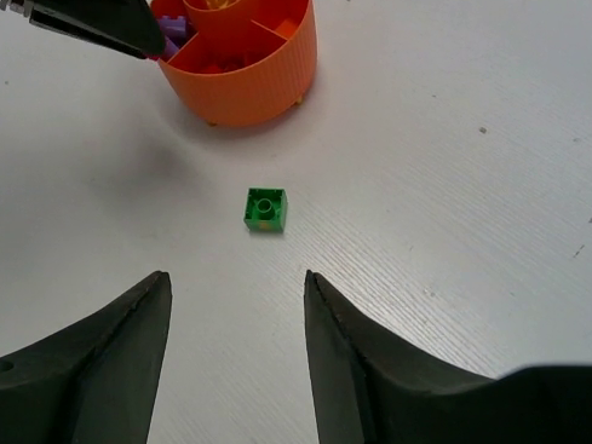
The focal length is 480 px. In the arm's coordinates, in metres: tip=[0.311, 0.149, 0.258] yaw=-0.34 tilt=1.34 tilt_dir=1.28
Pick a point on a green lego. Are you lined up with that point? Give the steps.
Green lego: pixel (265, 209)
Where the gripper would land if it went straight down: (308, 386)
Gap right in the picture ≈ -0.032 m
Gap up in the picture ≈ 0.149 m
Picture right, in the arm's axes = (cos(yaw), sin(yaw)) = (cos(-0.34), sin(-0.34)) = (0.943, -0.333)
Picture up, in the arm's axes = (-sin(yaw), cos(yaw)) = (0.333, 0.943)
Move = gap right × picture right + gap up × picture up = -0.032 × (0.943, -0.333) + 0.149 × (0.333, 0.943) = (0.019, 0.151) m
Target = tip + move = (0.311, 0.149) + (0.019, 0.151) = (0.330, 0.300) m
Length of the move = √(0.019² + 0.151²) = 0.152 m
Lined up (within 0.02 m)? 0.152 ≥ 0.02, so no
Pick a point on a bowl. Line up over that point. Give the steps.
Bowl: pixel (233, 91)
Where the gripper would land if it went straight down: (308, 386)
Gap right in the picture ≈ -0.047 m
Gap up in the picture ≈ 0.227 m
Picture right, in the arm's axes = (cos(yaw), sin(yaw)) = (cos(-0.34), sin(-0.34)) = (0.943, -0.333)
Picture up, in the arm's axes = (-sin(yaw), cos(yaw)) = (0.333, 0.943)
Move = gap right × picture right + gap up × picture up = -0.047 × (0.943, -0.333) + 0.227 × (0.333, 0.943) = (0.031, 0.230) m
Target = tip + move = (0.311, 0.149) + (0.031, 0.230) = (0.342, 0.379) m
Length of the move = √(0.031² + 0.230²) = 0.232 m
Lined up before the move (within 0.02 m)? 0.232 ≥ 0.02, so no
